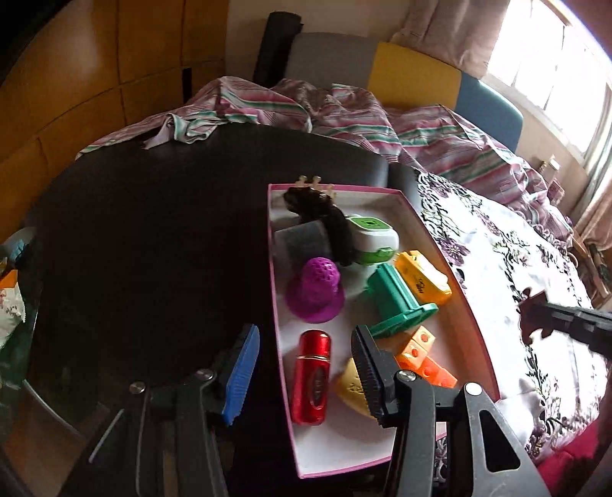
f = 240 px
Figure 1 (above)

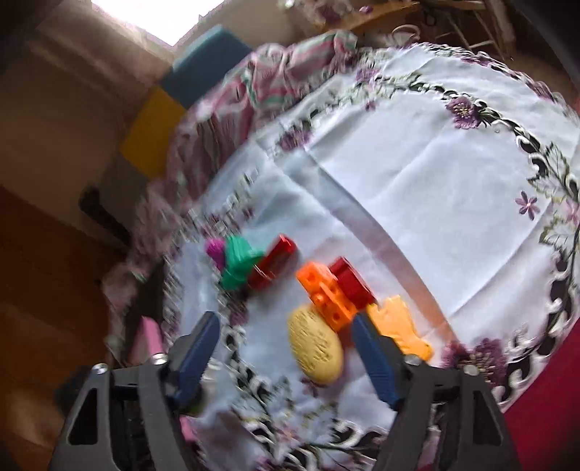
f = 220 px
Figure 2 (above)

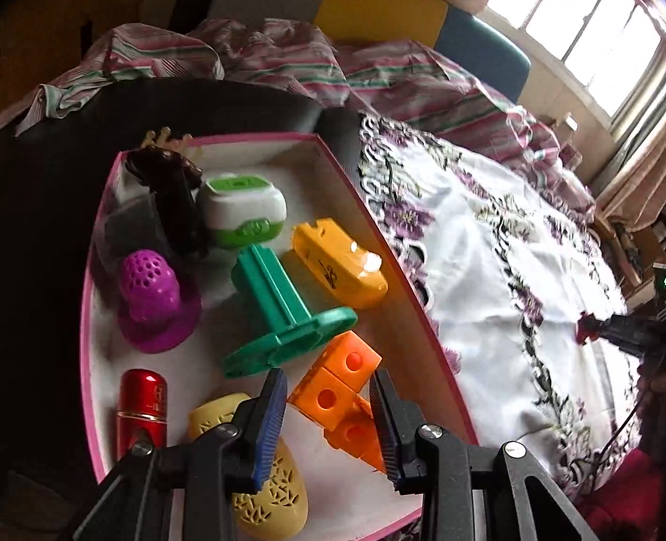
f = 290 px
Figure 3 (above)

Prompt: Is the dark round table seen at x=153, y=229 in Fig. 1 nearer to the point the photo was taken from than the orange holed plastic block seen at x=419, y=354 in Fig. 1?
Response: No

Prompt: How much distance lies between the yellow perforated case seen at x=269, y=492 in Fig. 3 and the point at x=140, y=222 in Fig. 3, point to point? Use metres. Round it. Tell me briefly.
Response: Best guess: 0.15 meters.

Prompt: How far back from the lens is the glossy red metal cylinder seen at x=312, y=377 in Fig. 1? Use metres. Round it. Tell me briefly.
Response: It's about 0.15 meters away.

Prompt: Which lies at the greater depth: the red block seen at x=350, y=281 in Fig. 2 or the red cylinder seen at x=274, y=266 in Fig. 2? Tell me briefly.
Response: The red cylinder is farther.

